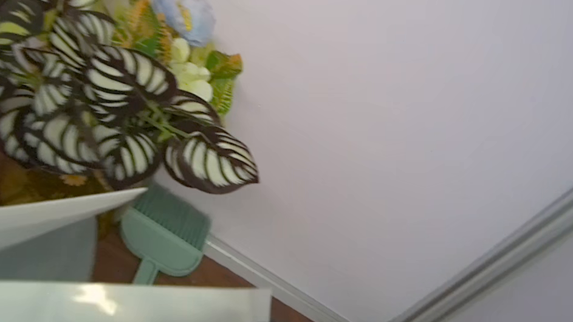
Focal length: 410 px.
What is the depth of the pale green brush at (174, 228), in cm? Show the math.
Physical size ≈ 12.2 cm
Edges: (124, 240), (209, 220)
Apparent size = √((209 − 124)² + (240 − 220)²) = 87 px
Depth = focal length × physical size ÷ apparent size = 410 × 12.2 ÷ 87 = 57.5 cm
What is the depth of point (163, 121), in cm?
30.2
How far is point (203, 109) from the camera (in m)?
0.314
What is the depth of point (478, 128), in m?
0.495
